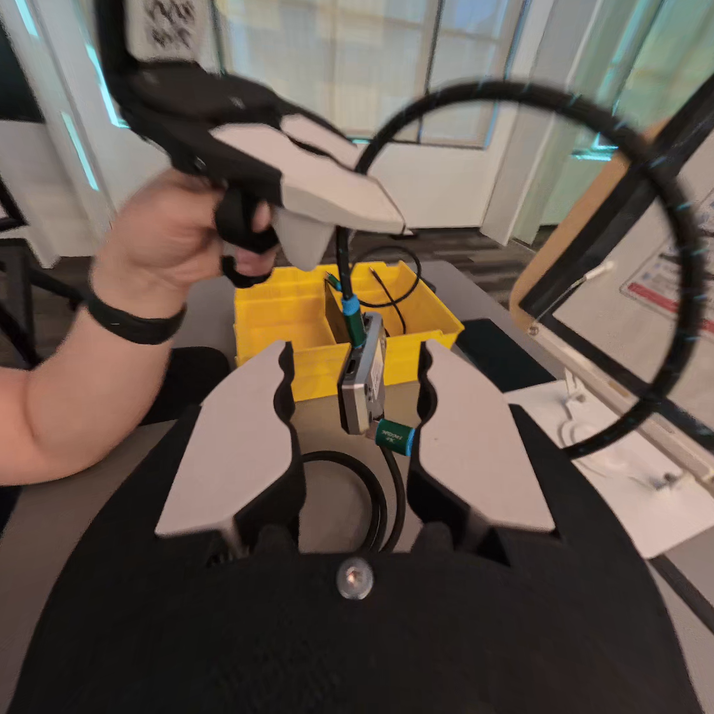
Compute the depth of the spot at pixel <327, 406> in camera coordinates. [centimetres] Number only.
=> 42.5
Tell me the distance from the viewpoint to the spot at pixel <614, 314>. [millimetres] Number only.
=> 305
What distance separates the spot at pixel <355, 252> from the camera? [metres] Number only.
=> 2.724
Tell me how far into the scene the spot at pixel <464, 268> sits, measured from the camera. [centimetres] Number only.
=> 266.2
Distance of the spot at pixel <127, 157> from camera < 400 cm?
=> yes
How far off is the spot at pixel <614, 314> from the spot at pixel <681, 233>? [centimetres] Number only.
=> 26.6
